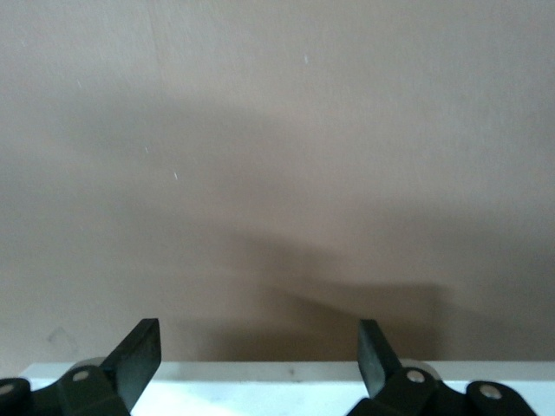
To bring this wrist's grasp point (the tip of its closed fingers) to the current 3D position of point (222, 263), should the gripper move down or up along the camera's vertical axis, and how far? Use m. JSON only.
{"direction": "up", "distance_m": 0.026}

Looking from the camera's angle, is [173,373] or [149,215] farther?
[149,215]

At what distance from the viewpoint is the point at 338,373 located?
15.5 cm

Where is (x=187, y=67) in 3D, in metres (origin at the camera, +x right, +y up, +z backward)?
(-0.056, 0.088, -0.203)

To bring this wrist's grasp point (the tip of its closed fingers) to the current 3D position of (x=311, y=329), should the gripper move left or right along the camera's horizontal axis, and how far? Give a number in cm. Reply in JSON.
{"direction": "right", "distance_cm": 3.3}

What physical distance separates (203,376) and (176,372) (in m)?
0.014

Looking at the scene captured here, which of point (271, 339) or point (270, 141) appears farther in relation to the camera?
point (271, 339)

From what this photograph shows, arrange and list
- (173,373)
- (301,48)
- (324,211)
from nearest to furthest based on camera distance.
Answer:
(173,373), (301,48), (324,211)

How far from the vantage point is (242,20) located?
193mm

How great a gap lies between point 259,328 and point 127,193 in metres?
0.134

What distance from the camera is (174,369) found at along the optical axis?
0.163 metres

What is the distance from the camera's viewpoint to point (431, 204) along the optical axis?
20.7cm

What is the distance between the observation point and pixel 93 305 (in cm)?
25.7

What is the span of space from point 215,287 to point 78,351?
0.136 m

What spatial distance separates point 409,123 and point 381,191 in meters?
0.043

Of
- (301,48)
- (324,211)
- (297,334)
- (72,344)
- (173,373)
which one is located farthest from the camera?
(72,344)

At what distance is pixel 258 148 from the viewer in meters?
0.211

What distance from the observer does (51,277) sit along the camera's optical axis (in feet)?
0.837

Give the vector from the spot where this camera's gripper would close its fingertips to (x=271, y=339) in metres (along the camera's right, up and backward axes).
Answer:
(0.004, -0.032, -0.082)

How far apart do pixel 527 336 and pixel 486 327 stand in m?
0.027

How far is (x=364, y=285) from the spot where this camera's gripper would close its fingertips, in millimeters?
93

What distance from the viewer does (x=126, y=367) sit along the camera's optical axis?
118 millimetres

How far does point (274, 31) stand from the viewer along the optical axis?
19.3cm

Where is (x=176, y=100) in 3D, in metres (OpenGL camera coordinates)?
(-0.065, 0.069, -0.209)

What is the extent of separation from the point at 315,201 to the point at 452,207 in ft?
0.276

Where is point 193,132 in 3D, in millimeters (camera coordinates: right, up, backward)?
(-55, 51, -213)

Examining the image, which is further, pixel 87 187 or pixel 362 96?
pixel 87 187
